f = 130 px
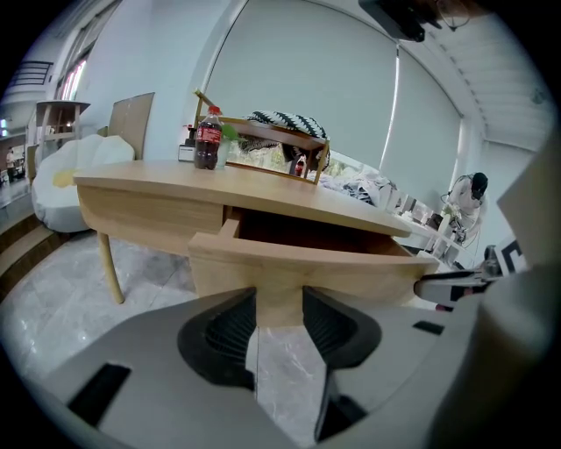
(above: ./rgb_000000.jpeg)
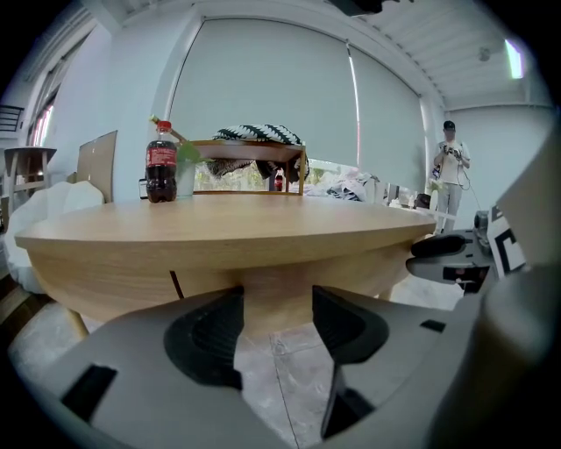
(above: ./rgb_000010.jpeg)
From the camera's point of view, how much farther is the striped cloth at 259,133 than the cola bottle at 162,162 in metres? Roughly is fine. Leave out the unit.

0.28

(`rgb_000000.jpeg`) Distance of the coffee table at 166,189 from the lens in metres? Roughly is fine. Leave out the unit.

0.12

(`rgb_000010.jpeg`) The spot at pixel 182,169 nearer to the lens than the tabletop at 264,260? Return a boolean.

False

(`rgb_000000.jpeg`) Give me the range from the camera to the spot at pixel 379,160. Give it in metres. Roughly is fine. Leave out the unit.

1.06

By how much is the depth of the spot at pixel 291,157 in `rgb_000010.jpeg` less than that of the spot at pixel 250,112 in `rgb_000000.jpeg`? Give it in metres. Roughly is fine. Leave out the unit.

0.17

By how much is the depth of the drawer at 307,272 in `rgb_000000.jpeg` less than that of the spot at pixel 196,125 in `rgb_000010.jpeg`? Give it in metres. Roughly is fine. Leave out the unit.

0.69

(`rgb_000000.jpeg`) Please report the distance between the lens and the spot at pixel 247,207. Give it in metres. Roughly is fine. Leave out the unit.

0.15

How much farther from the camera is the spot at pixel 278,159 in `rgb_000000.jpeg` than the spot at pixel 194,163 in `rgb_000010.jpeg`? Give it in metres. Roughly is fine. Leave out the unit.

0.80

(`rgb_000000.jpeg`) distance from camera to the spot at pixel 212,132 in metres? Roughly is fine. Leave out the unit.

0.26

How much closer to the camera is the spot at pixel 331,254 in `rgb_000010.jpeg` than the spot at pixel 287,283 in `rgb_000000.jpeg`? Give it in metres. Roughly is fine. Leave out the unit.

0.03

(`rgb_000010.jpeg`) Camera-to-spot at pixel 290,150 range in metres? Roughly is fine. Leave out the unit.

0.56

